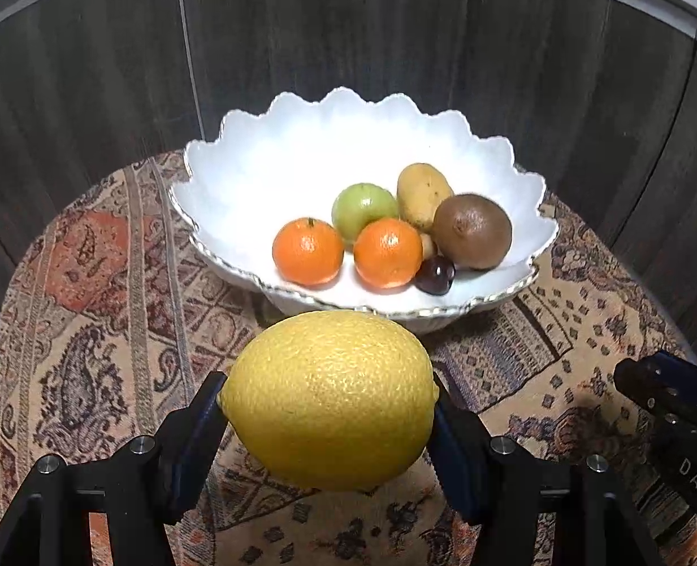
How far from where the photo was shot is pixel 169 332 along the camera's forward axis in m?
0.209

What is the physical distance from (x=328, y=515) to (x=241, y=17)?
0.511m

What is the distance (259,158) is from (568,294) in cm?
29.7

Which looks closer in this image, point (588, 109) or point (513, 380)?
point (513, 380)

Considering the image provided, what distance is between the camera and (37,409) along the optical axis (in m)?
0.153

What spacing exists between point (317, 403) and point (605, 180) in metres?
0.463

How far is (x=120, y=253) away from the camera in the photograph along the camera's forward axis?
25.3 cm

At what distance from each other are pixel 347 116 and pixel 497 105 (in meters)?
0.304

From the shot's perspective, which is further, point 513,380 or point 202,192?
point 202,192

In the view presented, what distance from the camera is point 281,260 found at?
0.215 m

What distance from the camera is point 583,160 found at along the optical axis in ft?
1.212

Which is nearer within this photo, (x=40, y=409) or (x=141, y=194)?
(x=40, y=409)

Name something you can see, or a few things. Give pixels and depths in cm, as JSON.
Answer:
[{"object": "dark cherry", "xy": [436, 274], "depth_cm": 22.4}, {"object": "yellow lemon", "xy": [332, 397], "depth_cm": 8.1}, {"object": "kiwi", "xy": [473, 229], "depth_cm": 21.0}, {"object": "white scalloped bowl", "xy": [236, 170], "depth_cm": 27.6}, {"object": "green fruit", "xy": [362, 209], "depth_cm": 23.4}, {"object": "yellowish fruit", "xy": [421, 192], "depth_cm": 26.1}]

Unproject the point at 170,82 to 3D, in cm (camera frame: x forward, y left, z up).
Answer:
(35.8, 22.7, 26.7)

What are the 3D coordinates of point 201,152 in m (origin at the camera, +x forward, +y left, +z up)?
(0.249, 0.117, 0.106)

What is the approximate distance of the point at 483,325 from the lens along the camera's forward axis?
9.10 inches

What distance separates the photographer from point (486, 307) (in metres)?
0.188

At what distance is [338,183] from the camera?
316 mm
